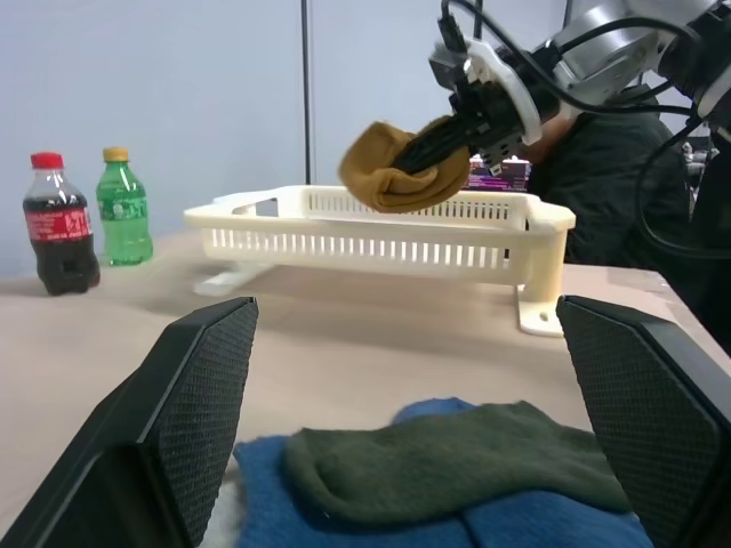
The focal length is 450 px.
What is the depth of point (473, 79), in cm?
32.8
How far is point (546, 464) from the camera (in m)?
0.216
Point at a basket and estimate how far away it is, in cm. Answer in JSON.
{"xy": [378, 235], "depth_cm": 37.7}
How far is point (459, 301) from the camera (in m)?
0.467
